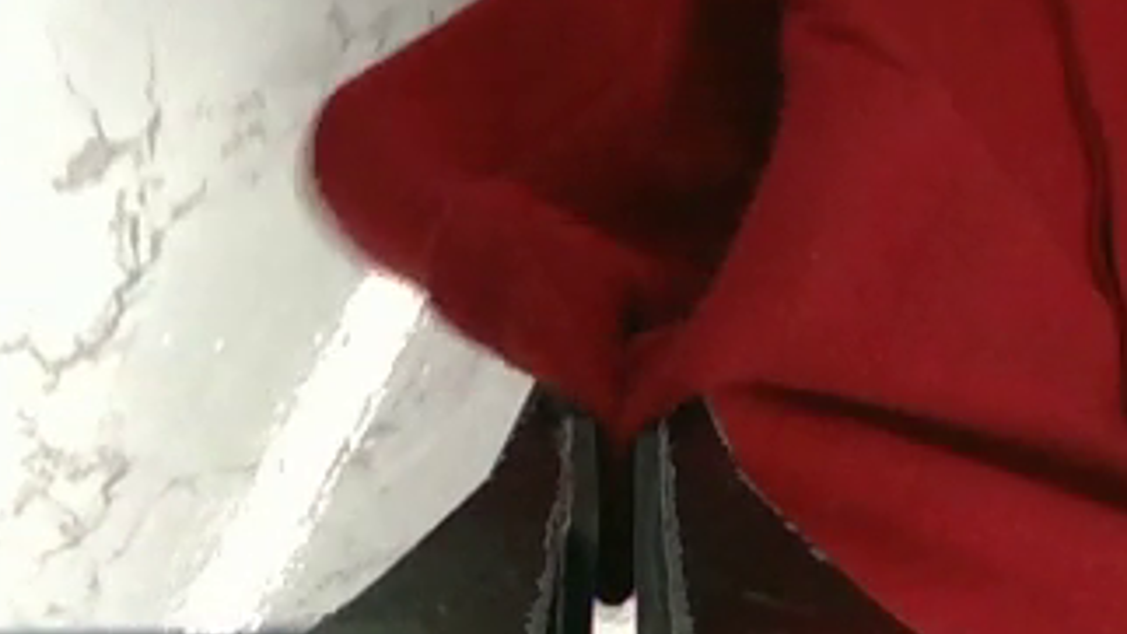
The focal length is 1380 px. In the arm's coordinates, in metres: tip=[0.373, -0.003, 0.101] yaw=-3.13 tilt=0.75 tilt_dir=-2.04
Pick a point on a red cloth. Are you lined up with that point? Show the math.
Red cloth: pixel (1111, 61)
Going straight down, the gripper lands at: (461, 265)
Gap right in the image ≈ 0.139 m
Gap up in the image ≈ 0.021 m
Image right, in the arm's axes = (cos(yaw), sin(yaw)) = (cos(-3.13), sin(-3.13)) = (-1.000, -0.012)
Image up, in the arm's axes = (-sin(yaw), cos(yaw)) = (0.012, -1.000)
Move = gap right × image right + gap up × image up = 0.139 × (-1.000, -0.012) + 0.021 × (0.012, -1.000) = (-0.139, -0.023) m
Target = tip + move = (0.373, -0.003) + (-0.139, -0.023) = (0.234, -0.026) m
Length of the move = √((-0.139)² + (-0.023)²) = 0.141 m
Lined up (within 0.02 m)? 0.141 ≥ 0.02, so no
